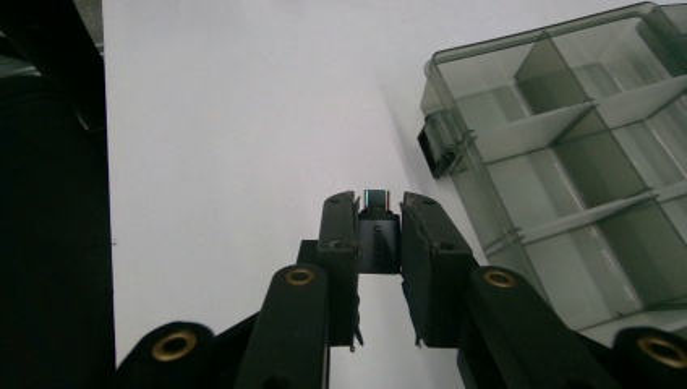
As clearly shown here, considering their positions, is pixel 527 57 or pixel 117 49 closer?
pixel 527 57

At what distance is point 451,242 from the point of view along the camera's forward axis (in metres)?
0.074

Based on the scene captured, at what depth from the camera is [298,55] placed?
0.234 m

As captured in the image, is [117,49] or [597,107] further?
[117,49]

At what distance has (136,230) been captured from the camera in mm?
192

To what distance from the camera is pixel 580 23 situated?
18.8 cm

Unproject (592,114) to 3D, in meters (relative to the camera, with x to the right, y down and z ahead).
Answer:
(0.119, -0.038, 0.167)

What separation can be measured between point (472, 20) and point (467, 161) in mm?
137

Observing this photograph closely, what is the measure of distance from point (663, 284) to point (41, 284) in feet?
1.037

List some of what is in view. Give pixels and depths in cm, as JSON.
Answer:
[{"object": "box", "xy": [567, 138], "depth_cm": 18.7}, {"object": "small dark adapter", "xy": [376, 235], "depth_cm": 9.5}]

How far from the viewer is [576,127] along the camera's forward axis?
179 millimetres

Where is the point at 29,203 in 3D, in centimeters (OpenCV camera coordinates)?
(-19.4, 0.6, 21.6)

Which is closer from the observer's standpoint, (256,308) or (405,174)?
(256,308)

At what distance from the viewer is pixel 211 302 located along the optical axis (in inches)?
6.98

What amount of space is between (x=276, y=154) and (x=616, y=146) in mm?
170

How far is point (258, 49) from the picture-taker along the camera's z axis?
236 millimetres

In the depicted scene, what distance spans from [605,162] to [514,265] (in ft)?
0.237

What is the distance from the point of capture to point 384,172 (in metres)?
0.201
